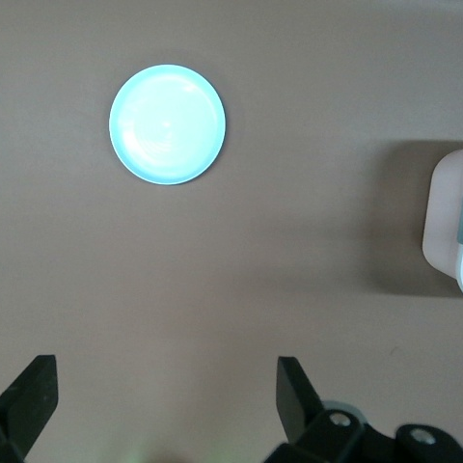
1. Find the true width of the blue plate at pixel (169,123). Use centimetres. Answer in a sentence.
The blue plate at pixel (169,123) measures 18.4 centimetres across.
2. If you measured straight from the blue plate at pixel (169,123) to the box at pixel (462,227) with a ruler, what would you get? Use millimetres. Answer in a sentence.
Measured point to point, the blue plate at pixel (169,123) and the box at pixel (462,227) are 437 millimetres apart.
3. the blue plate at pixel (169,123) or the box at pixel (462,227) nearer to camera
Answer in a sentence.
Of the blue plate at pixel (169,123) and the box at pixel (462,227), nearest the camera position is the box.
